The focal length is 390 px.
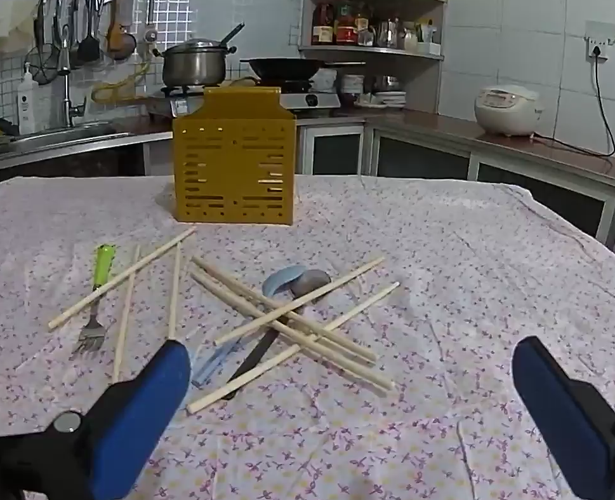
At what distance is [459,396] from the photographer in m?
0.227

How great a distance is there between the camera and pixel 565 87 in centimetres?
128.6

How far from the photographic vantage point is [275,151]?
17.70 inches

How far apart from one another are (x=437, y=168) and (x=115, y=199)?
3.764ft

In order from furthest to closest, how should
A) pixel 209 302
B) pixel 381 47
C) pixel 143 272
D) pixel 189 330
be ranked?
pixel 381 47 > pixel 143 272 > pixel 209 302 > pixel 189 330

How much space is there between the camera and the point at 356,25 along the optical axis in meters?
1.712

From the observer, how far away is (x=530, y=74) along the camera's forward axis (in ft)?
4.601

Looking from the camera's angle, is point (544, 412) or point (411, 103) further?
point (411, 103)

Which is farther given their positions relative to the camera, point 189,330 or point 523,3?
point 523,3

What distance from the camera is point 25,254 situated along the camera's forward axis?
36.8 centimetres

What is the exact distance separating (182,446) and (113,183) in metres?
0.550

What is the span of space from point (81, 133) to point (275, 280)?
1.145 m

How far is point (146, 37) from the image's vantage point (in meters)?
1.332

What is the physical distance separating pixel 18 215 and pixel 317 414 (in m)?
0.517

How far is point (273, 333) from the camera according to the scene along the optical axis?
0.949 ft

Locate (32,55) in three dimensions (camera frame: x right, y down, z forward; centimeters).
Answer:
(-111.4, -72.4, 111.0)

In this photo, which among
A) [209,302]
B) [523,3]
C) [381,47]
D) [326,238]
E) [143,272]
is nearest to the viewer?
[209,302]

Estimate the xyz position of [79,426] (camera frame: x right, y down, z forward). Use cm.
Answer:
(-4.8, 3.7, 6.5)

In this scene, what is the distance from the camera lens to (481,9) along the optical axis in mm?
1481

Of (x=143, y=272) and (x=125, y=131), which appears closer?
(x=143, y=272)

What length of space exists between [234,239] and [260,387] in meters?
0.225

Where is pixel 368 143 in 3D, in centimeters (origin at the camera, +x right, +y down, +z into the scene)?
(24.8, -43.8, 156.1)

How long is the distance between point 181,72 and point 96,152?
0.418m
